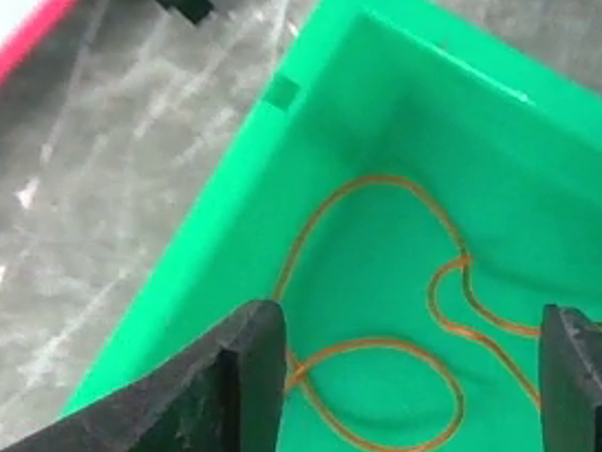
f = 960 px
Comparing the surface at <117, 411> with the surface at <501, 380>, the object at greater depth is the surface at <501, 380>.
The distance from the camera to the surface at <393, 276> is 29 cm.
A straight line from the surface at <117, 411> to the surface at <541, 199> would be 20 cm long.
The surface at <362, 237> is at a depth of 29 cm.
